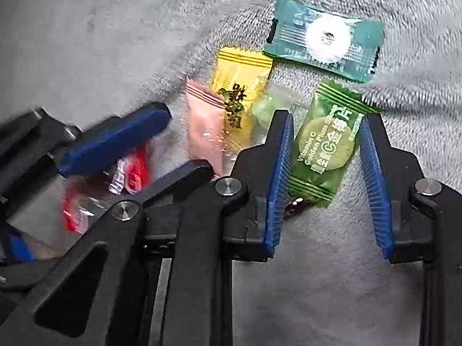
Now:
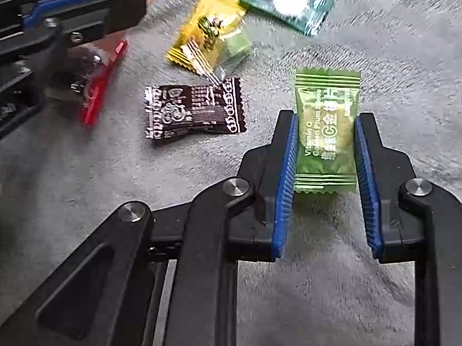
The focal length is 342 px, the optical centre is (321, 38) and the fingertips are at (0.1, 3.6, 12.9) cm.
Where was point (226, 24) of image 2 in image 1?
[250, 90]
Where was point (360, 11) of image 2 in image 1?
[422, 38]
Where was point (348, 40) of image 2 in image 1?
[414, 79]
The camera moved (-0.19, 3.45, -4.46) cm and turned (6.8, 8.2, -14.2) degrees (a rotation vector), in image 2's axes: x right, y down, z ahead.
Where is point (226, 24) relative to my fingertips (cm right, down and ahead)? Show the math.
In image 1: (250, 90)
Lens distortion: small
With the camera's turn undone = (250, 90) rotated by (-6.8, -8.2, 14.2) degrees = (178, 109)
Parallax in y = 109 - 24 = 85 px
Pixels from centre = 109 - 38 = 71 px
Depth = (focal length * move down - pixels from centre * move ahead) / parallax = (342 * 3.45 - 71 * (-4.46)) / 85 = (1179.9 - (-316.66)) / 85 = 1496.56 / 85 = 17.6 cm
Right of the camera = (x - centre x) * depth / focal length = (226 - 321) * 17.6 / 342 = -4.9 cm
Down from the camera = (y - centre y) * depth / focal length = (24 - 38) * 17.6 / 342 = -0.7 cm
From the fingertips = (right, down, depth) - fingertips = (-4.9, -0.7, 17.6) - (0.1, 3.6, 12.9) = (-5.0, -4.3, 4.7) cm
Between the fingers? no
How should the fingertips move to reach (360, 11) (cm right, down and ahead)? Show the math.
In image 1: (422, 38)
Lens distortion: small
With the camera's turn undone = (422, 38) rotated by (-6.8, -8.2, 14.2) degrees = (364, 96)
Parallax in y = 96 - 11 = 85 px
Pixels from centre = 96 - 38 = 58 px
Depth = (focal length * move down - pixels from centre * move ahead) / parallax = (342 * 3.45 - 58 * (-4.46)) / 85 = (1179.9 - (-258.68)) / 85 = 1438.58 / 85 = 16.9 cm
Right of the camera = (x - centre x) * depth / focal length = (360 - 321) * 16.9 / 342 = 1.9 cm
Down from the camera = (y - centre y) * depth / focal length = (11 - 38) * 16.9 / 342 = -1.3 cm
From the fingertips = (right, down, depth) - fingertips = (1.9, -1.3, 16.9) - (0.1, 3.6, 12.9) = (1.8, -4.9, 4.0) cm
Between the fingers? no
